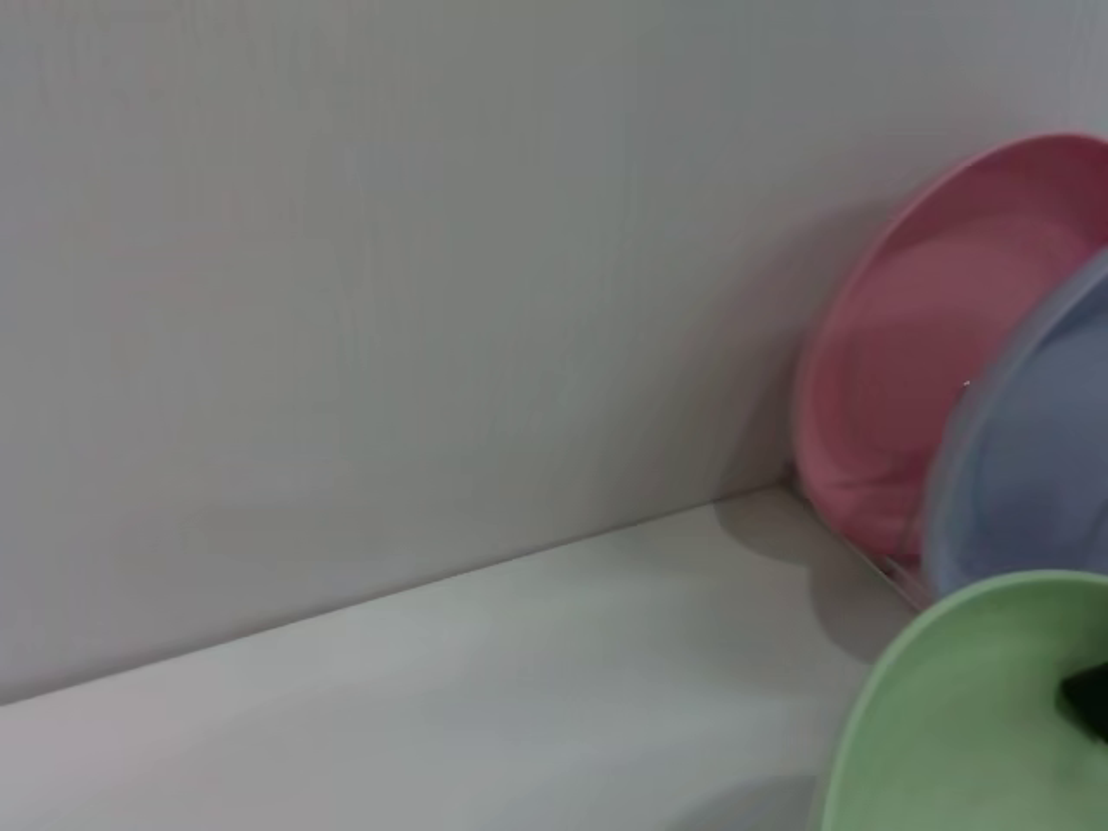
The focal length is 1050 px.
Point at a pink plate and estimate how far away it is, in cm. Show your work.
Position in the image: (1010, 224)
Edge pixels: (820, 515), (1052, 136)
Apparent size = sqrt((1052 - 820)**2 + (515 - 136)**2) = 444 px
Actual size ~ 17.6 cm
Depth = focal length * actual size / apparent size = 1050 * 17.6 / 444 = 41.6 cm
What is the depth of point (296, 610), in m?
0.458
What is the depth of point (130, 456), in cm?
37.8
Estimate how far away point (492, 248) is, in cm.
38.5
